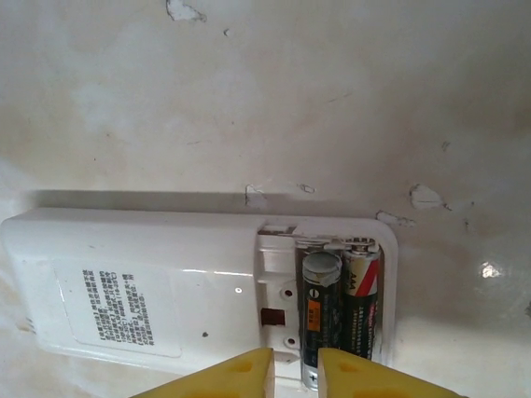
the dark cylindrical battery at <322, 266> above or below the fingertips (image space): above
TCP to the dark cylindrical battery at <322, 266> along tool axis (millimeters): 11
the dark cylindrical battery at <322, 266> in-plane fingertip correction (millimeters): 7 right, then 23 up
